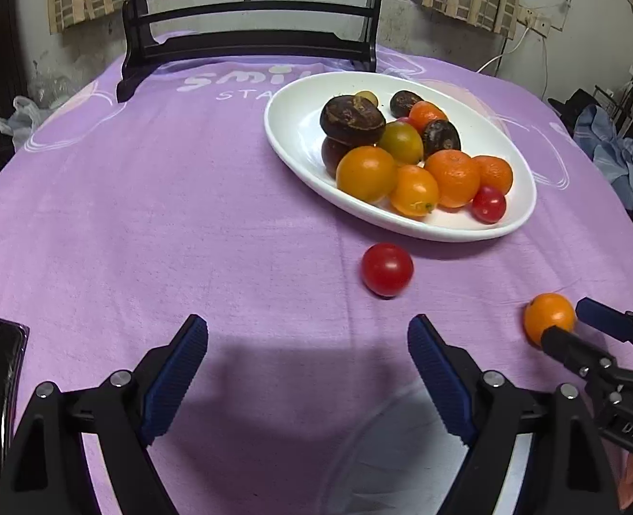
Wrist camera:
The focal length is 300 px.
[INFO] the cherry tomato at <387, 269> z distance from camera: 15.5 cm
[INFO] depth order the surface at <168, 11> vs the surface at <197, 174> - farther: the surface at <168, 11>
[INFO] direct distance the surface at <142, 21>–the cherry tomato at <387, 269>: 45.4 cm
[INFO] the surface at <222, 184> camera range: 21.0 cm
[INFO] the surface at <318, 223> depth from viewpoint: 19.7 cm
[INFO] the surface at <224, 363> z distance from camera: 13.9 cm
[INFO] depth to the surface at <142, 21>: 25.9 cm
